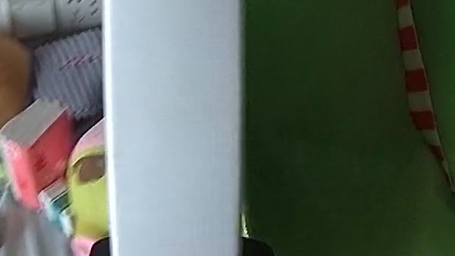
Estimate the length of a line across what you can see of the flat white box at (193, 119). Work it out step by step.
Actual size: about 1.6 cm
Edge pixels: (104, 120), (242, 119)
Size in pixels = sqrt((242 - 104)^2 + (120 - 119)^2) = 138 px
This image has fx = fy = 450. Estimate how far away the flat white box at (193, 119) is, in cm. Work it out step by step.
Distance from the camera = focal length * actual size / size in pixels = 450 * 1.6 / 138 = 5.2 cm
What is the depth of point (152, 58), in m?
0.052
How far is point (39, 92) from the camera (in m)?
0.617
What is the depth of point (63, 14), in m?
0.709
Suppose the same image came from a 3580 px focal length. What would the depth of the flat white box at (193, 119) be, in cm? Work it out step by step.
Distance from the camera = focal length * actual size / size in pixels = 3580 * 1.6 / 138 = 41.5 cm
